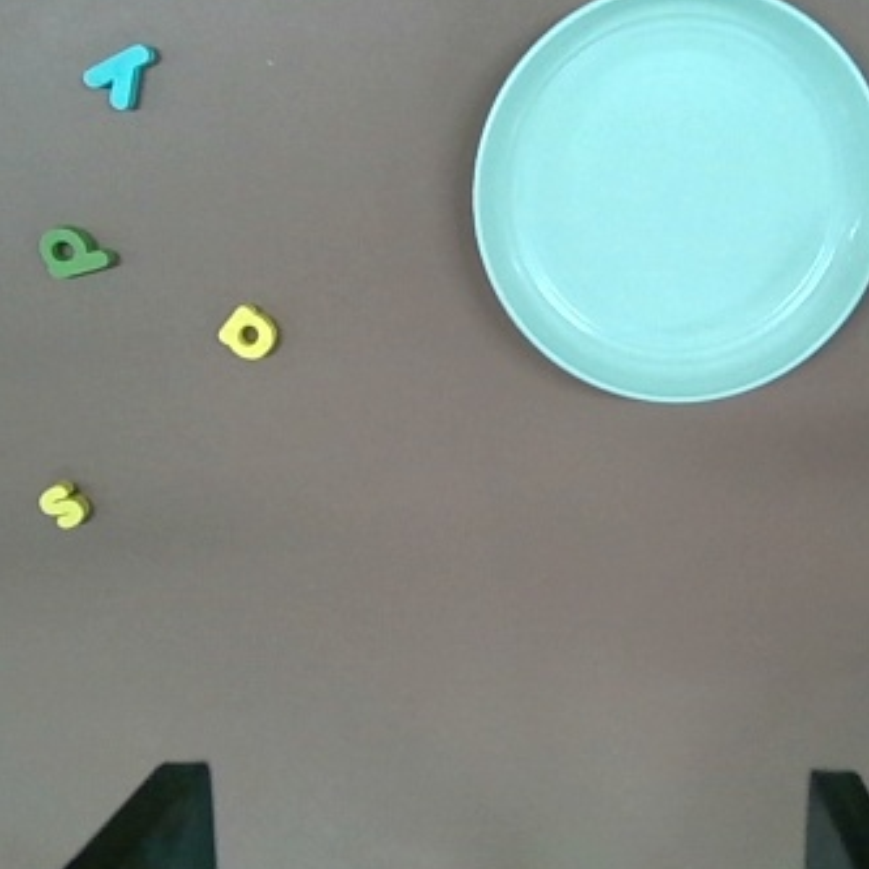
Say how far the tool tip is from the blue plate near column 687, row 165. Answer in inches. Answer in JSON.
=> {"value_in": 15.0}
